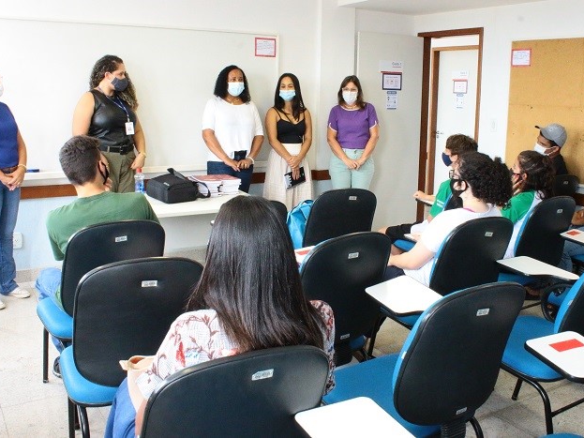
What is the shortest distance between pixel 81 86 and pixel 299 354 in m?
3.94

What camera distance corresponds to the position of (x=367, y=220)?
3817 mm

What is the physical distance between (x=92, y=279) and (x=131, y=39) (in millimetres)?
3356

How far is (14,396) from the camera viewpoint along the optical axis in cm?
307

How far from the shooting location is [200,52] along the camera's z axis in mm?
5208

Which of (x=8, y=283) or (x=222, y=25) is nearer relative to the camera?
(x=8, y=283)

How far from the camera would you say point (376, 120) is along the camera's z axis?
593 cm

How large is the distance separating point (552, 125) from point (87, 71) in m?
3.55

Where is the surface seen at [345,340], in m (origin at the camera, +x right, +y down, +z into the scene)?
(0.22, 0.49, 2.60)

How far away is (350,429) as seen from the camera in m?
1.42

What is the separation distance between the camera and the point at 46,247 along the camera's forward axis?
16.1 ft

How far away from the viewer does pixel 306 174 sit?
574 cm

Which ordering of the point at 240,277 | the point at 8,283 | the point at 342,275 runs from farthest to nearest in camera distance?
the point at 8,283 > the point at 342,275 > the point at 240,277

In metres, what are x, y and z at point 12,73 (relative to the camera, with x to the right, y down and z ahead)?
(-1.94, -1.01, 4.54)

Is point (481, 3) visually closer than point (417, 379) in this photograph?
No

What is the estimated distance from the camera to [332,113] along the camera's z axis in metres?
5.81

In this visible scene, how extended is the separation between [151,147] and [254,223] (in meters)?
3.80

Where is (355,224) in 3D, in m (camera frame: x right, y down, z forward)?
(0.38, 0.03, 3.77)

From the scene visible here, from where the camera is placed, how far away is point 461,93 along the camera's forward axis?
7.05 metres

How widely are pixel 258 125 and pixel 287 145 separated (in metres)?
0.33

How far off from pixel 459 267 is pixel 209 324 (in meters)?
1.54

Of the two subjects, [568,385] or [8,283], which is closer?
[568,385]

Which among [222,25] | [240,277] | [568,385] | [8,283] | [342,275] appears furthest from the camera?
[222,25]
